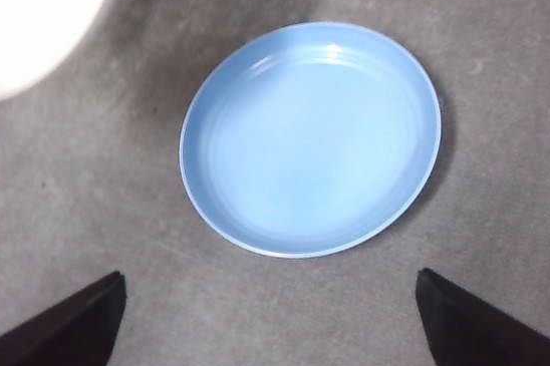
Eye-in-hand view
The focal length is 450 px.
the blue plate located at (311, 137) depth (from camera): 36.2 cm.
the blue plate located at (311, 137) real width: 19.9 cm.
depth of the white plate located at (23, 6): 30.6 cm.
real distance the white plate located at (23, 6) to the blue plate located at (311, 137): 22.3 cm.
